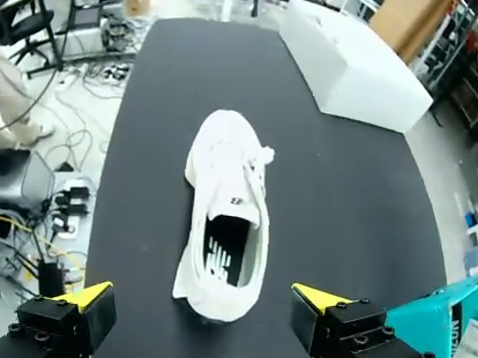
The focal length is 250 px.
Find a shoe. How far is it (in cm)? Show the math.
Position in the image: (221, 269)
Endpoints: (193, 213), (268, 220)
Apparent span = √((268 − 193)² + (220 − 213)²) = 75 px
True span ≈ 7.3 cm
Depth = focal length × true span / apparent span = 250 × 7.3 / 75 = 24.3 cm
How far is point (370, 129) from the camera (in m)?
0.46
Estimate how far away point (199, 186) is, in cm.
25.8
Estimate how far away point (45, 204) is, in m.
0.93
